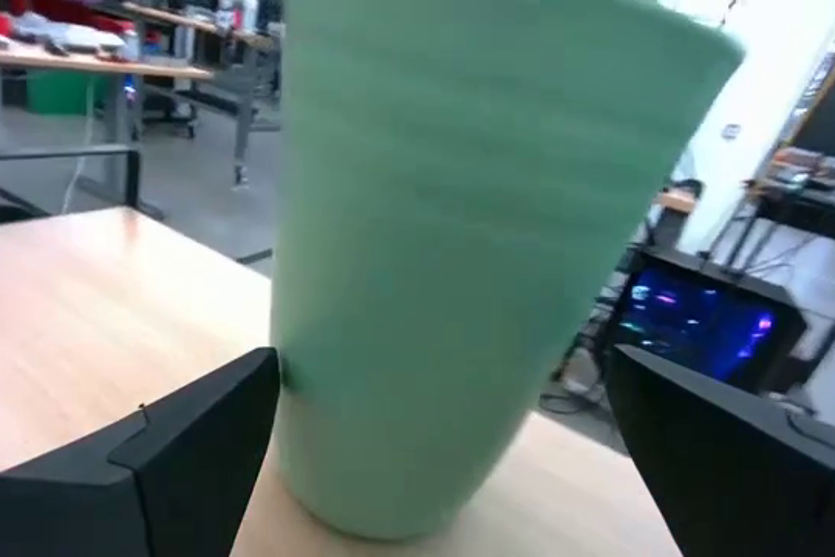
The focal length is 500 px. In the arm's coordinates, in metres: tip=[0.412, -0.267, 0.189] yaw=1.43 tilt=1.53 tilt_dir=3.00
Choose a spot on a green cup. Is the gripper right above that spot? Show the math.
Green cup: at (455, 265)
Going straight down, the gripper lands at: (396, 519)
Gap right in the image ≈ -0.007 m (measured in the arm's xy plane; from this camera angle, the point appears right of the landing spot)
Gap up in the image ≈ -0.020 m (measured in the arm's xy plane; from this camera angle, the point appears above the landing spot)
Image right, in the arm's axes = (cos(yaw), sin(yaw)) = (cos(1.43), sin(1.43)) = (0.140, 0.990)
Image up, in the arm's axes = (-sin(yaw), cos(yaw)) = (-0.990, 0.140)
Move = gap right × image right + gap up × image up = -0.007 × (0.140, 0.990) + (-0.020) × (-0.990, 0.140) = (0.019, -0.010) m
Goal = tip + move = (0.412, -0.267) + (0.019, -0.010) = (0.431, -0.277) m
Length of the move = √(0.019² + (-0.010)²) = 0.021 m
Lined up (within 0.02 m)? 0.021 ≥ 0.02, so no
